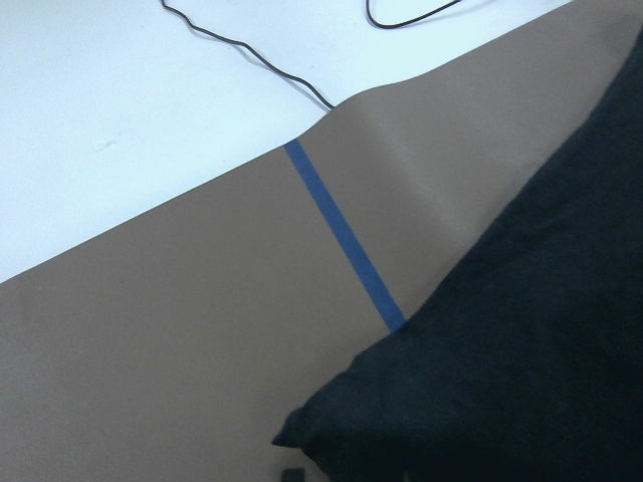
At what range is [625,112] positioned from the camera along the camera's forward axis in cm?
26.1

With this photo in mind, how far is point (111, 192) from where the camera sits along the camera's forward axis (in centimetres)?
45.1

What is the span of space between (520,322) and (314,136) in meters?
0.169

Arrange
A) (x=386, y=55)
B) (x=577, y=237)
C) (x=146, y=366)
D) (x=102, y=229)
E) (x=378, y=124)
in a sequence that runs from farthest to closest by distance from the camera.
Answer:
(x=386, y=55), (x=102, y=229), (x=378, y=124), (x=146, y=366), (x=577, y=237)

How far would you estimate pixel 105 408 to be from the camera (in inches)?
9.78

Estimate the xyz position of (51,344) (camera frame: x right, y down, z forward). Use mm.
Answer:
(-157, 59, 271)

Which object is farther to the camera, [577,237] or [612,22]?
[612,22]

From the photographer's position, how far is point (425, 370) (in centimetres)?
20.4

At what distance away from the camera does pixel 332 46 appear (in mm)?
493

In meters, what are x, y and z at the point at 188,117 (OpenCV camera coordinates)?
(-0.137, -0.129, 0.481)

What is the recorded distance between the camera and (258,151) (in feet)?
1.460

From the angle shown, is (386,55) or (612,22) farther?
(386,55)

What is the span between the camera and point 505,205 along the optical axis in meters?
0.260

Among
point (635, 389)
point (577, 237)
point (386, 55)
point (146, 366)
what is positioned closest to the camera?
point (635, 389)

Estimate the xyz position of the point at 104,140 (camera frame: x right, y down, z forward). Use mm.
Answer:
(-226, -108, 486)

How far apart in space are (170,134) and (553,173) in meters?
0.364

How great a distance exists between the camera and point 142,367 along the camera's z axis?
255 mm

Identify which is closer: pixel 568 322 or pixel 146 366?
pixel 568 322

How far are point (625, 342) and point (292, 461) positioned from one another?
157 mm

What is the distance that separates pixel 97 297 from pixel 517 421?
0.235 meters

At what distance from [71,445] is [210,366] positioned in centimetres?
8.2

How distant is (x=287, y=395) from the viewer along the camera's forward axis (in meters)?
0.234

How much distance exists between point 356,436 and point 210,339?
0.333 ft
